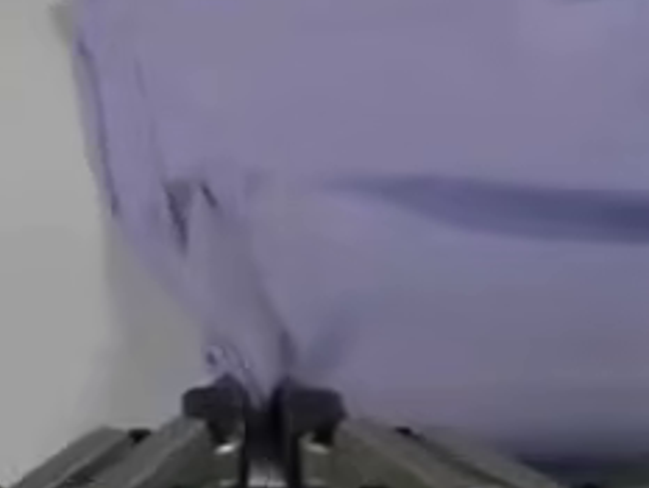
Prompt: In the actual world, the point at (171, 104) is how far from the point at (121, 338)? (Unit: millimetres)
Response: 120 mm

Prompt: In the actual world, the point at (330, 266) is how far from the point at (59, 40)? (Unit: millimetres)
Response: 202 mm

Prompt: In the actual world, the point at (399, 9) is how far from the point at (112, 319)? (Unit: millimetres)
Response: 232 mm

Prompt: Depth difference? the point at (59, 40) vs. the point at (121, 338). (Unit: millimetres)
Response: 132 mm

